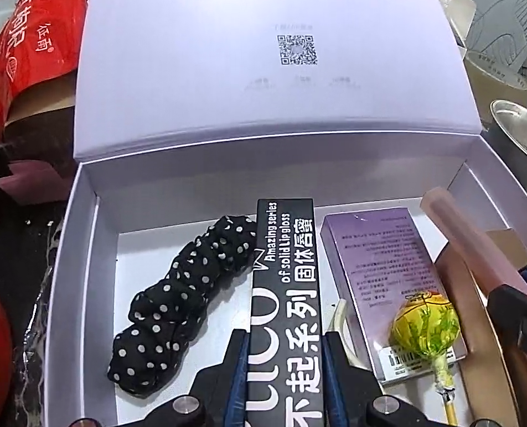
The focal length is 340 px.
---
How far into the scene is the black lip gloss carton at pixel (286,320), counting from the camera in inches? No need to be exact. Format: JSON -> {"value_in": 4}
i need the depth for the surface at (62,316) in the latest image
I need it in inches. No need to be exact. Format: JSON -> {"value_in": 4}
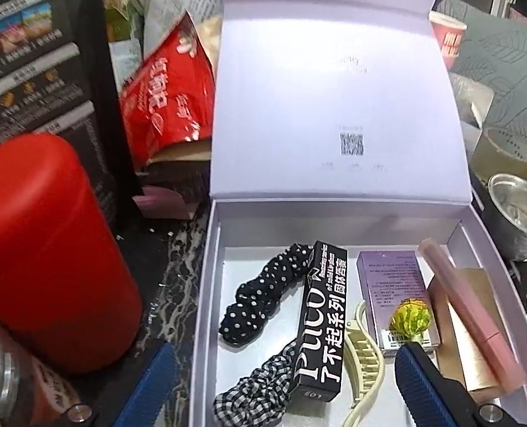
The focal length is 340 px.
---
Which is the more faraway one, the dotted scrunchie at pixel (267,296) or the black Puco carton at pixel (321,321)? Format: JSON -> {"value": "dotted scrunchie"}
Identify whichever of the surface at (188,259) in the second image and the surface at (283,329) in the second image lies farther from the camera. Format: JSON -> {"value": "surface at (188,259) in the second image"}
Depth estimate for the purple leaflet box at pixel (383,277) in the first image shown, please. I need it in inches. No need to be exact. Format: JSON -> {"value_in": 6}
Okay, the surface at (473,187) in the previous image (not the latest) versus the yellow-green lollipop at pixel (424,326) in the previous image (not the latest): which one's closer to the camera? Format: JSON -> {"value": "yellow-green lollipop at pixel (424,326) in the previous image (not the latest)"}
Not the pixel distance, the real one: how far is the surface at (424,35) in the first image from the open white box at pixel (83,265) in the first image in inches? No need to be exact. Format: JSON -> {"value_in": 9}
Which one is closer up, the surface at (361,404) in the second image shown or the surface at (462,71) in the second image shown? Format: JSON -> {"value": "surface at (361,404) in the second image shown"}
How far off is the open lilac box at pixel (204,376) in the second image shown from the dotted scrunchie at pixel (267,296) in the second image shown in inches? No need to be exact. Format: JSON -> {"value_in": 3}
